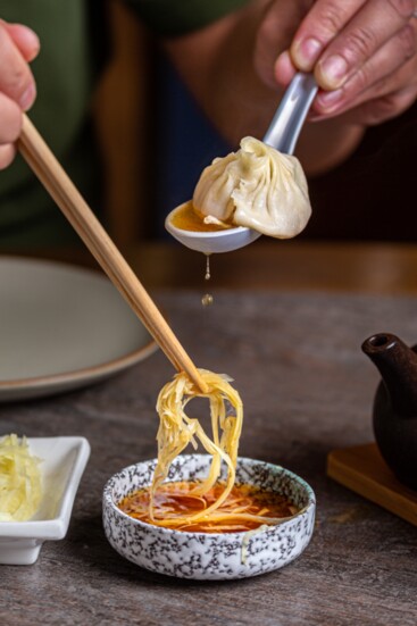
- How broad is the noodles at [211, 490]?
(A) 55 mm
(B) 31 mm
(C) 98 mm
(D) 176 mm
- A
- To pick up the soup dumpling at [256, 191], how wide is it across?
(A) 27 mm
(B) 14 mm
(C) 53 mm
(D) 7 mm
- C
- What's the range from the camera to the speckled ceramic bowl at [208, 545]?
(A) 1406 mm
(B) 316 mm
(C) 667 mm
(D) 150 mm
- C
